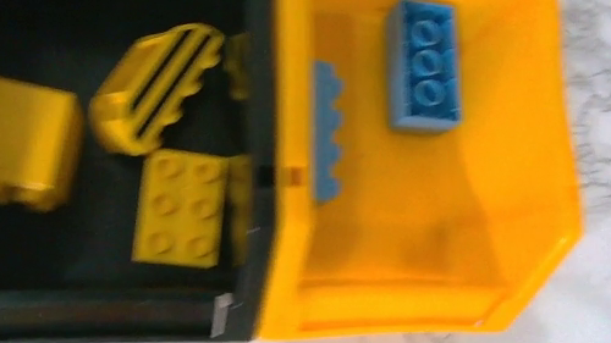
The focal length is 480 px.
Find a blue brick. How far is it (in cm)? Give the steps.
Position in the image: (424, 86)
Opposite edges: (422, 1), (425, 130)
Size in pixels = sqrt((425 - 422)^2 + (130 - 1)^2) = 129 px
Physical size: about 6.6 cm
Distance = focal length * physical size / size in pixels = 480 * 6.6 / 129 = 24.6 cm
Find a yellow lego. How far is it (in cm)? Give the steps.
Position in the image: (22, 131)
Opposite edges: (6, 201), (32, 85)
Size in pixels = sqrt((32 - 6)^2 + (201 - 85)^2) = 119 px
Physical size: about 4.7 cm
Distance = focal length * physical size / size in pixels = 480 * 4.7 / 119 = 19.0 cm
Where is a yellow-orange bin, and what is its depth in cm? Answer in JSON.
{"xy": [445, 228], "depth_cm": 25.0}
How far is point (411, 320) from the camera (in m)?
0.21
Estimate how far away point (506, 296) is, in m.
0.21
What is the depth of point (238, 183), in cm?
17.0
